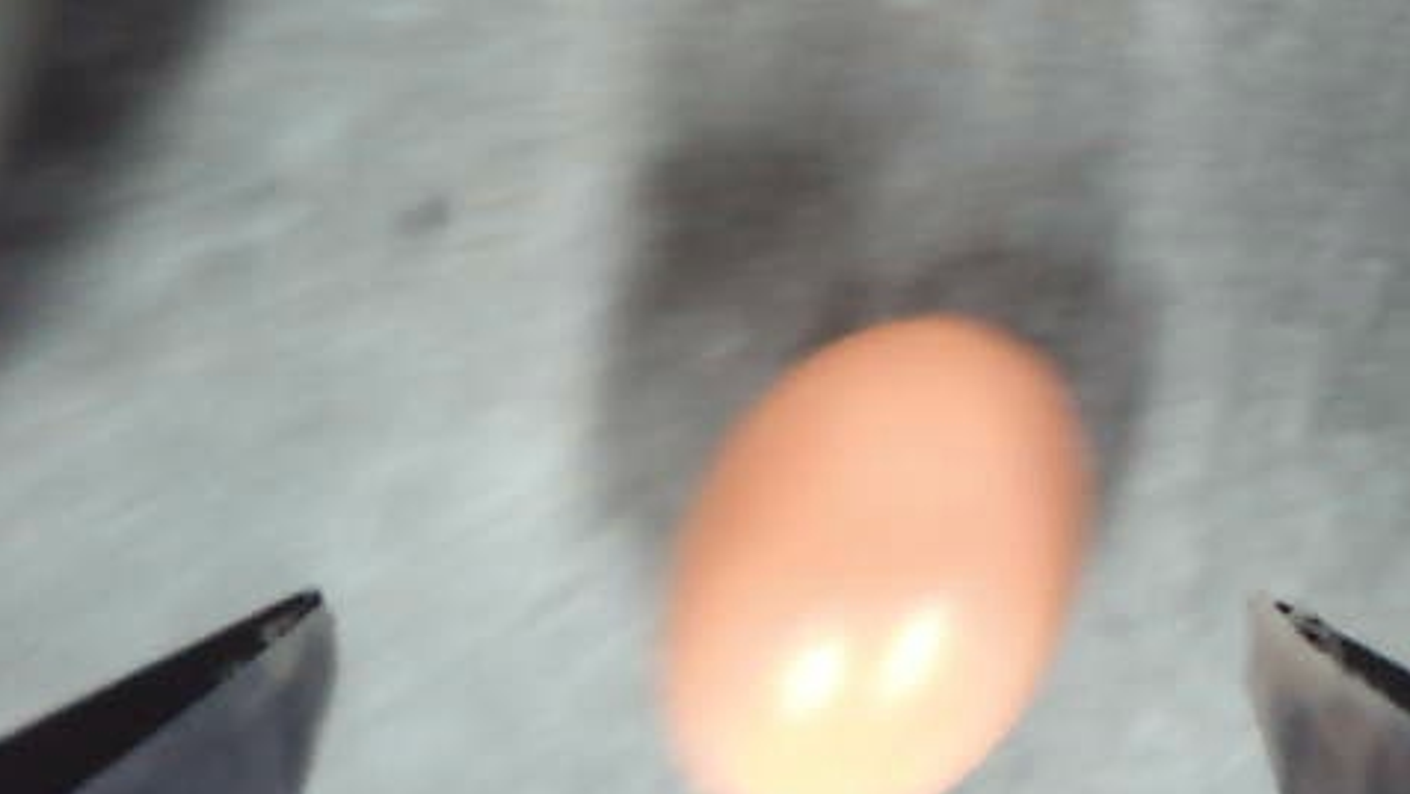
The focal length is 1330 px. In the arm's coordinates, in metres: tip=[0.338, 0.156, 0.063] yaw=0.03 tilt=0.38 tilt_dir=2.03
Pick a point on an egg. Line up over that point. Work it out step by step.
Egg: at (875, 570)
Spot straight below the gripper: (850, 659)
Gap right in the image ≈ 0.002 m
Gap up in the image ≈ 0.009 m
Image right, in the arm's axes = (cos(yaw), sin(yaw)) = (cos(0.03), sin(0.03)) = (1.000, 0.030)
Image up, in the arm's axes = (-sin(yaw), cos(yaw)) = (-0.030, 1.000)
Move = gap right × image right + gap up × image up = 0.002 × (1.000, 0.030) + 0.009 × (-0.030, 1.000) = (0.002, 0.009) m
Goal = tip + move = (0.338, 0.156) + (0.002, 0.009) = (0.340, 0.165) m
Distance to move = √(0.002² + 0.009²) = 0.009 m
Lined up before the move (within 0.02 m)? 0.009 < 0.02, so yes
